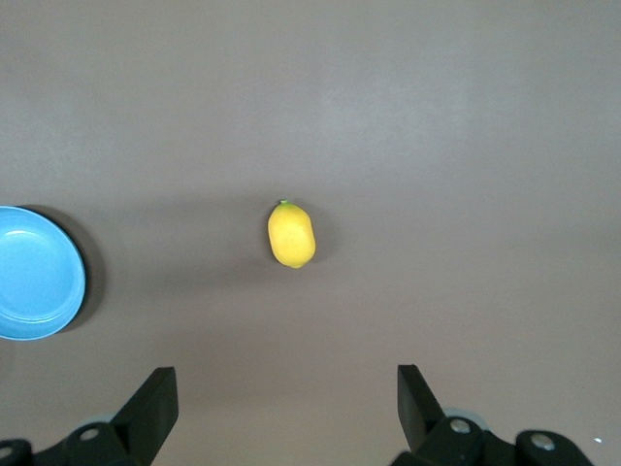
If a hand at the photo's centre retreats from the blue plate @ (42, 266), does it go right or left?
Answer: right
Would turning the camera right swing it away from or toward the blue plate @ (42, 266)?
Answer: away from
